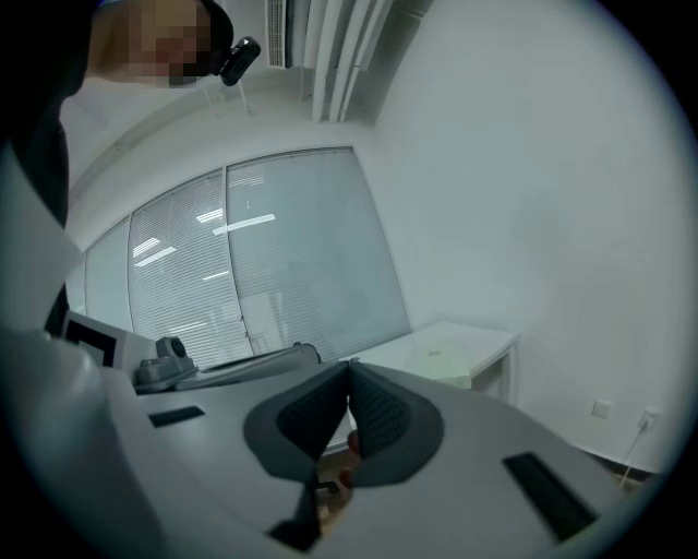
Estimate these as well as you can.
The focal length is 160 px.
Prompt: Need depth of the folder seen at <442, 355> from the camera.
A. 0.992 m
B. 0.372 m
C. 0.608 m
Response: C

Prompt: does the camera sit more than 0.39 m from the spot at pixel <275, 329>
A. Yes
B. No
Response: A

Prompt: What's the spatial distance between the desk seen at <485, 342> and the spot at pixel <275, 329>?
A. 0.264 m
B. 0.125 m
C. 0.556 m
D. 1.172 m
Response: D

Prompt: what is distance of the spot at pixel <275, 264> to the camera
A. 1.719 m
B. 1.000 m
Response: B

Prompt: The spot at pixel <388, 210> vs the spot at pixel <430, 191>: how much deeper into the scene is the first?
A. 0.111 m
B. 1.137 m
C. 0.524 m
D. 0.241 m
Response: D

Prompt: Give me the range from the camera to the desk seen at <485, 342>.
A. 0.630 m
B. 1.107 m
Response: A

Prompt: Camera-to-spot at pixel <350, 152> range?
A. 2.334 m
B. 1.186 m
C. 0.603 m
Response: B

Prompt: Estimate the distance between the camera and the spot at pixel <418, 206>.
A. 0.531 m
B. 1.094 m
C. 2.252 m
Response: B

